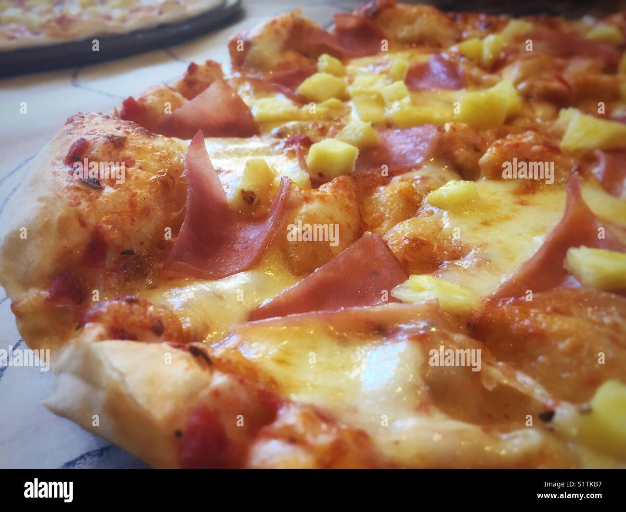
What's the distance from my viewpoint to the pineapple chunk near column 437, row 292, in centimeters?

It's 19.7 cm away.

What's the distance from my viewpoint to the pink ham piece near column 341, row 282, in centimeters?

It's 20.6 cm away.

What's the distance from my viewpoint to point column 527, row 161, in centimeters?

It's 25.4 cm away.

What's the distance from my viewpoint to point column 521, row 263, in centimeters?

It's 21.0 cm away.

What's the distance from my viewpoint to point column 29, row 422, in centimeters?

It's 19.9 cm away.

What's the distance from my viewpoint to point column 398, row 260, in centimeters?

It's 21.3 cm away.

